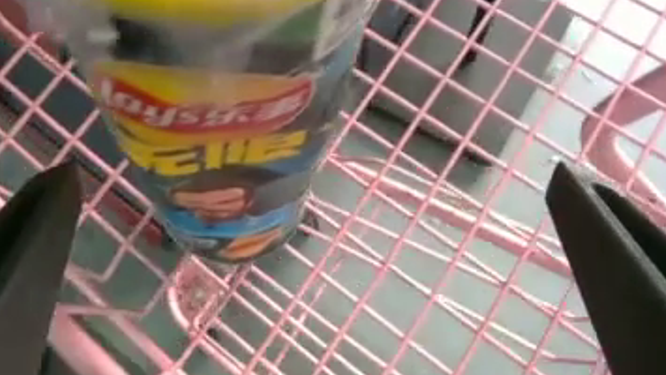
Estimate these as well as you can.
[request] the depth at pixel (325, 194)? Reply in plain English.
[reply] Pixel (325, 194) lies at roughly 87.4 cm from the camera.
[request] is pixel (89, 239) further away than 63 cm from cam
Return a boolean.
[reply] True
[request] From where this photo was taken, how far away is pixel (197, 289)? Reply in plain English.
[reply] The image puts pixel (197, 289) at a depth of 75.7 cm.
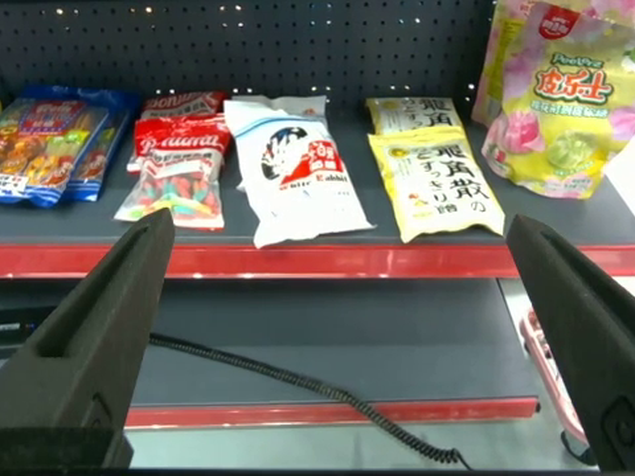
[request] the depth at pixel (17, 58)? Reply in plain English.
[reply] Pixel (17, 58) lies at roughly 60.2 cm from the camera.
[request] is pixel (262, 101) further away than 100 cm from cam
Return a boolean.
[reply] False
[request] From where this photo was taken, how far away is pixel (573, 27)? Reply in plain English.
[reply] The image puts pixel (573, 27) at a depth of 47.1 cm.
